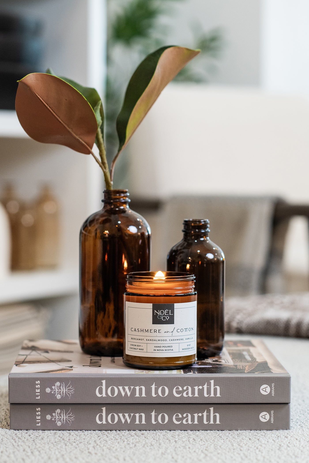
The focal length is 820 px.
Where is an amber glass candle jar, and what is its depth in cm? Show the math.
Location: (159, 320)
Edge pixels: (159, 369), (160, 271)
Apparent size = sqrt((160 - 159)**2 + (369 - 271)**2) = 98 px
Real size ~ 9.2 cm
Distance from the camera = focal length * real size / apparent size = 820 * 9.2 / 98 = 77.0 cm
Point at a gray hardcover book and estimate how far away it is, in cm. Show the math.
Location: (141, 385)
Edge pixels: (8, 376), (289, 378)
Apparent size = sqrt((289 - 8)**2 + (378 - 376)**2) = 281 px
Real size ~ 26.2 cm
Distance from the camera = focal length * real size / apparent size = 820 * 26.2 / 281 = 76.5 cm
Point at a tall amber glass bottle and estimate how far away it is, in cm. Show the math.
Location: (109, 270)
Edge pixels: (96, 353), (121, 190)
Apparent size = sqrt((121 - 96)**2 + (353 - 190)**2) = 165 px
Real size ~ 16.9 cm
Distance from the camera = focal length * real size / apparent size = 820 * 16.9 / 165 = 84.0 cm
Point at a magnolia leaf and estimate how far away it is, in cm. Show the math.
Location: (149, 87)
Edge pixels: (114, 160), (177, 46)
Apparent size = sqrt((177 - 114)**2 + (160 - 46)**2) = 130 px
Real size ~ 13.2 cm
Distance from the camera = focal length * real size / apparent size = 820 * 13.2 / 130 = 83.3 cm
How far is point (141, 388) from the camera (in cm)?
75.7
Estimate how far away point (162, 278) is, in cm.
77.5
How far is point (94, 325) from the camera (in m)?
0.834
